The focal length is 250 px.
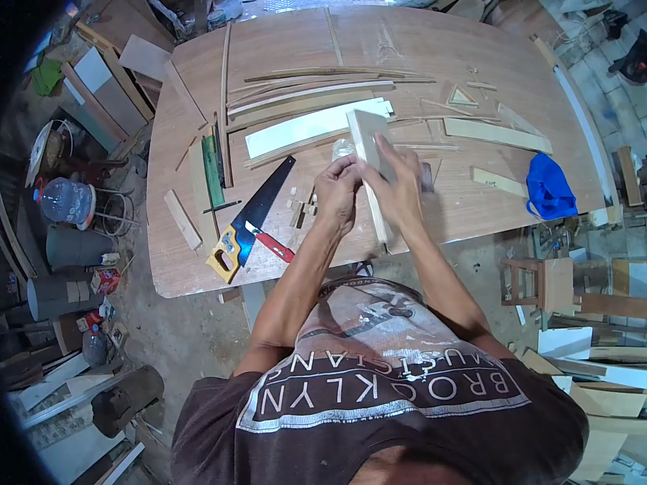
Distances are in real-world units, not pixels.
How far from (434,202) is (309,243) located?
19.77 inches

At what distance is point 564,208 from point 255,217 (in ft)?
3.433

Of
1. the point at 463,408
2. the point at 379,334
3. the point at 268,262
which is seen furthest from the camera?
the point at 268,262

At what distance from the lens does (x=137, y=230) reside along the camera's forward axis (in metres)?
1.520

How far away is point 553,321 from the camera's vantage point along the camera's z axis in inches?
49.70

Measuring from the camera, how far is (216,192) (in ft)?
2.408

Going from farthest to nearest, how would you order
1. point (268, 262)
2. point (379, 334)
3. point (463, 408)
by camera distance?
point (268, 262) > point (379, 334) > point (463, 408)

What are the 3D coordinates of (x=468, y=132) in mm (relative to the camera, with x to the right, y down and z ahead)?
(497, -401, 710)

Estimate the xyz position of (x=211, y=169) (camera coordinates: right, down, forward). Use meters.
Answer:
(-0.375, -0.240, 0.738)

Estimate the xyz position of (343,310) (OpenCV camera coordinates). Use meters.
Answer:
(0.030, 0.103, 0.369)

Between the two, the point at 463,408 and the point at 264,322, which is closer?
the point at 463,408

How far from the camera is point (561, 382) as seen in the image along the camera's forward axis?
0.993 metres

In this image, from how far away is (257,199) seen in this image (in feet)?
2.381

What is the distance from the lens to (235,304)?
153.4 cm

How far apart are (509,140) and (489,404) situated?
0.943m

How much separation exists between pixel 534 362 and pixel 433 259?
2.016 metres

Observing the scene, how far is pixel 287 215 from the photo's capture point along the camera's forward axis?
722 mm

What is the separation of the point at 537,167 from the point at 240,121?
3.550ft

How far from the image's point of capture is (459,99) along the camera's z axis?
2.376 feet

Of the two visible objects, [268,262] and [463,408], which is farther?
[268,262]

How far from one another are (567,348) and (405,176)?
85.31 inches

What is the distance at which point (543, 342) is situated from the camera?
4.316 feet
